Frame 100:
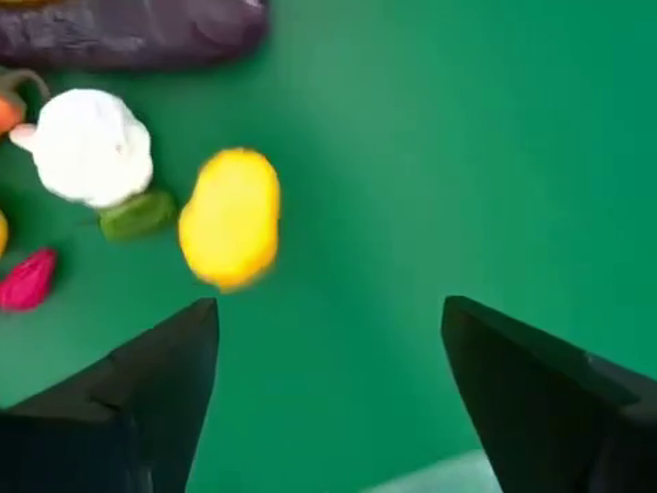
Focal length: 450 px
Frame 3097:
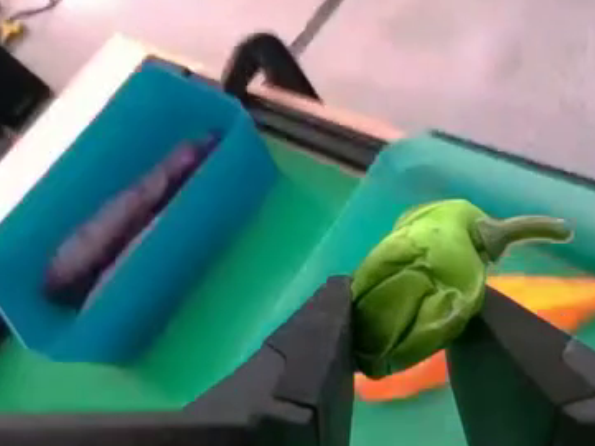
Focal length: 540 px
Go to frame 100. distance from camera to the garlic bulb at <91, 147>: 0.19 m.
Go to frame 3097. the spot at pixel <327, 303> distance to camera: 0.09 m.
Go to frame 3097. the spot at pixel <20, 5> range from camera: 2.99 m.
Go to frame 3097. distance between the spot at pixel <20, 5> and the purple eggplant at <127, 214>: 3.19 m.
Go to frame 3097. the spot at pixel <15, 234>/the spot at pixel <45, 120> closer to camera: The spot at pixel <15, 234>.
